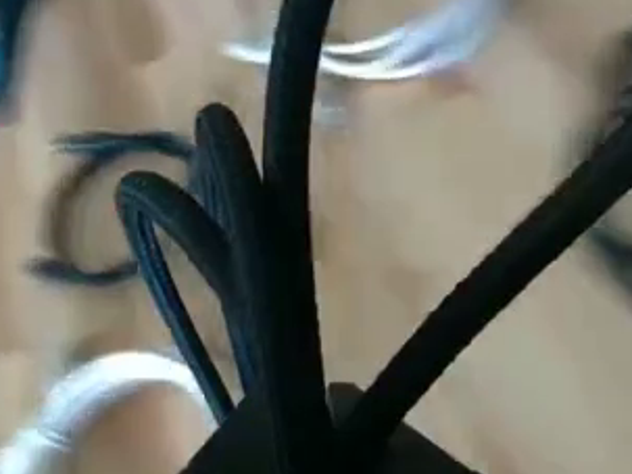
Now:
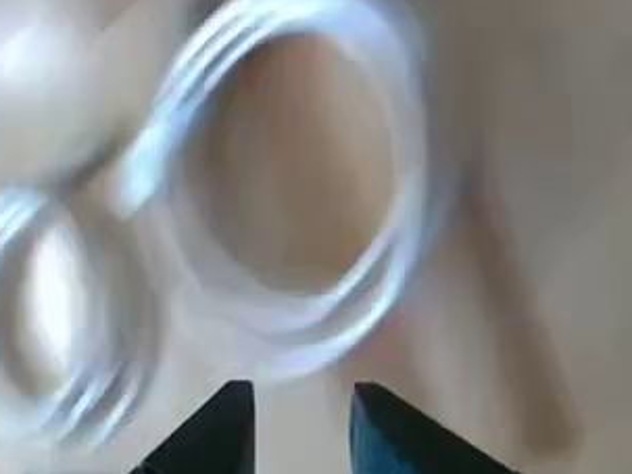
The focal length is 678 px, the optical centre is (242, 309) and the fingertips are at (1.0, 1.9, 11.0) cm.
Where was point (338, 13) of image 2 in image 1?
[179, 378]
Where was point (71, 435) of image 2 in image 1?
out of view
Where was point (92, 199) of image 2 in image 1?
out of view
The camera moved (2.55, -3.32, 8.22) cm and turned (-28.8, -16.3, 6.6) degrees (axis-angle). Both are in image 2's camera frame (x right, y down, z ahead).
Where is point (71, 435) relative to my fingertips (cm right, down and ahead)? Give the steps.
Match in image 1: out of view, so can't triangulate
Depth ≈ 35.0 cm
Right of the camera = (x − centre x) × depth / focal length = (71 − 242) × 35.0 / 678 = -8.8 cm
Down from the camera = (y − centre y) × depth / focal length = (435 − 309) × 35.0 / 678 = 6.5 cm
From the fingertips = (right, down, depth) − fingertips = (-8.8, 6.5, 35.0) − (1.0, 1.9, 11.0) = (-9.8, 4.6, 24.0) cm
If I closed now, would that point be between the fingertips? no
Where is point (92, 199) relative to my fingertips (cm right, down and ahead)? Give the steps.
Match in image 1: out of view, so can't triangulate
Depth ≈ 34.9 cm
Right of the camera = (x − centre x) × depth / focal length = (92 − 242) × 34.9 / 678 = -7.7 cm
Down from the camera = (y − centre y) × depth / focal length = (199 − 309) × 34.9 / 678 = -5.7 cm
From the fingertips = (right, down, depth) − fingertips = (-7.7, -5.7, 34.9) − (1.0, 1.9, 11.0) = (-8.7, -7.6, 23.9) cm
If I closed now, would that point be between the fingertips? no
